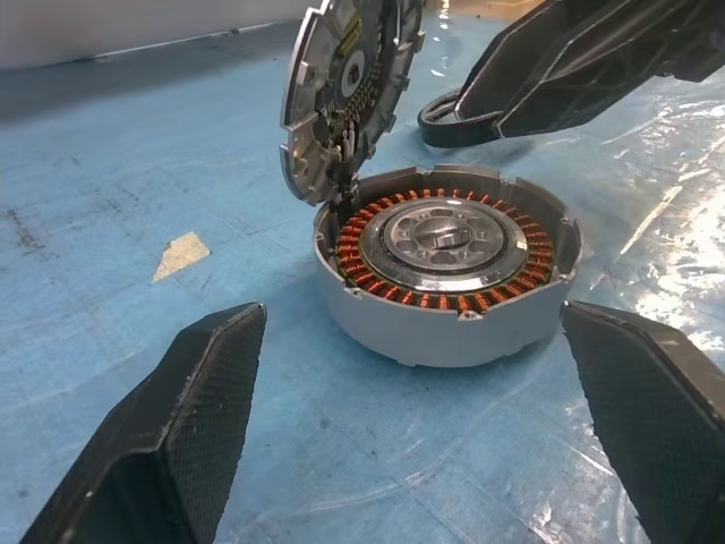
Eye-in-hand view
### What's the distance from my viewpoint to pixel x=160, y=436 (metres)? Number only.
0.060

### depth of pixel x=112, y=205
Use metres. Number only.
0.249

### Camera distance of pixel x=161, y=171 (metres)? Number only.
0.280

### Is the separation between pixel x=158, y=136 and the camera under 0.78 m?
yes

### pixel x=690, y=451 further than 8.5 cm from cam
no

